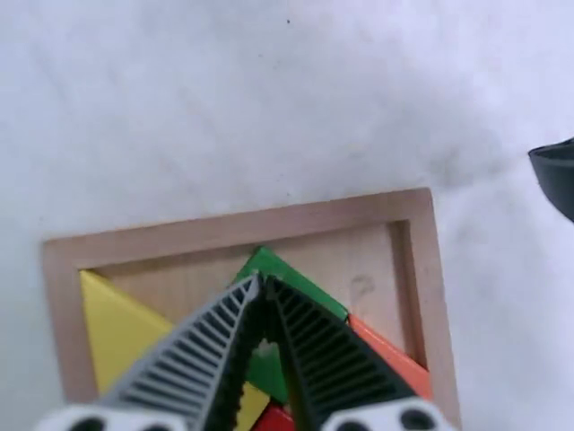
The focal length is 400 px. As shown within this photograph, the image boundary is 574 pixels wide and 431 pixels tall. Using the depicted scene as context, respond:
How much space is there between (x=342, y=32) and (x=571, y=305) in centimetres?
13.1

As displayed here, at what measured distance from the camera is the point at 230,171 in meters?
0.13

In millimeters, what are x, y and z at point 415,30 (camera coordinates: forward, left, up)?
(144, -45, 65)

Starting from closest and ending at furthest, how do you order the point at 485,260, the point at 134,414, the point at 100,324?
the point at 134,414 → the point at 100,324 → the point at 485,260

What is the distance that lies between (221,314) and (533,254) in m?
0.12

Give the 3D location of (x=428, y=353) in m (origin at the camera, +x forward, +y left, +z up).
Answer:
(0.135, -0.047, -0.045)

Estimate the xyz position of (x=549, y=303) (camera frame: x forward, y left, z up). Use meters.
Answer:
(0.151, -0.097, -0.032)

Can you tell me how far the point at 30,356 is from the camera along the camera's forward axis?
0.12 meters

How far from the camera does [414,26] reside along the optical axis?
0.14m

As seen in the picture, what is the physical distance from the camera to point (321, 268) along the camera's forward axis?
0.14m

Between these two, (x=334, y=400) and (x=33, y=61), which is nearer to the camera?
(x=334, y=400)

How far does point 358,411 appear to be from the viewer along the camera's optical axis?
2.96 inches

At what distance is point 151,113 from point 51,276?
57 millimetres

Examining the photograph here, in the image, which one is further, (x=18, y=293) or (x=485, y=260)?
(x=485, y=260)

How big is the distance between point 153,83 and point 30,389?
0.10 m

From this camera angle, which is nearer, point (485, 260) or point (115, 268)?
point (115, 268)

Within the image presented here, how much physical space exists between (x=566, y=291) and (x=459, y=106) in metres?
0.08

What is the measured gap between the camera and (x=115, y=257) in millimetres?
119

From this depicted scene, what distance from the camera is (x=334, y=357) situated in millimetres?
93

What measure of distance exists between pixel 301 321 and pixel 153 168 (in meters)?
0.07

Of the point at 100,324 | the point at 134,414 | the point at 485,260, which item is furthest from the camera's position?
the point at 485,260

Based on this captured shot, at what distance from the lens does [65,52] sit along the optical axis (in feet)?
0.41

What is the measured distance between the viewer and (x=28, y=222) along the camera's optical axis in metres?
0.12
